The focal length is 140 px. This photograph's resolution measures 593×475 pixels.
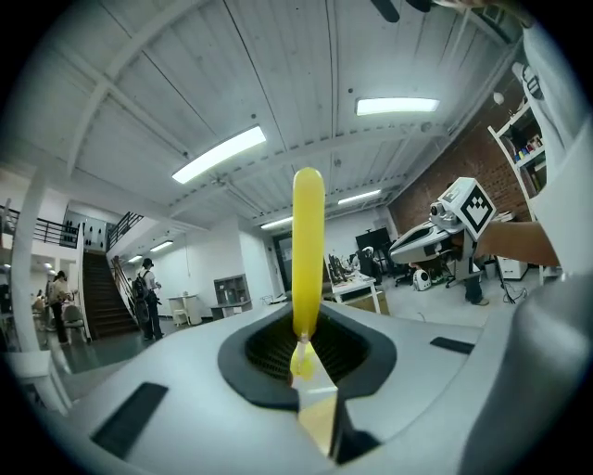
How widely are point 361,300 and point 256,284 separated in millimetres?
2577

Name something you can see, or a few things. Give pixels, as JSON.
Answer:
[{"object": "brush", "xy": [307, 244]}]

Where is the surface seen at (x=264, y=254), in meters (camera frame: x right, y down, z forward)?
(-1.103, 0.651, 4.395)

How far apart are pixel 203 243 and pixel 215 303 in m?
1.64

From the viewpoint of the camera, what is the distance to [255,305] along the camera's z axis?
3.02 meters

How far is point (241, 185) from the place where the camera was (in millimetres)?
2505

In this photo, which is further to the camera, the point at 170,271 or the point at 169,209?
the point at 170,271

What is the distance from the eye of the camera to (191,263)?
3333mm

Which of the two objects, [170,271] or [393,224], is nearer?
[170,271]

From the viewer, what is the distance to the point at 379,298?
1.79 metres

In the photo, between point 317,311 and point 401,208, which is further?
point 401,208

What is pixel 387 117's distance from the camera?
62.91 inches

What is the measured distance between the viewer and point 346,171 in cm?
295.9

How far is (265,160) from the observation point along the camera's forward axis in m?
2.04

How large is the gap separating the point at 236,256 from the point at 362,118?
3703mm

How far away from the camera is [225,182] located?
1729mm

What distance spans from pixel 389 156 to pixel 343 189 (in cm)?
151.6

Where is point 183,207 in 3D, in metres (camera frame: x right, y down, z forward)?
(-2.175, -0.513, 2.191)
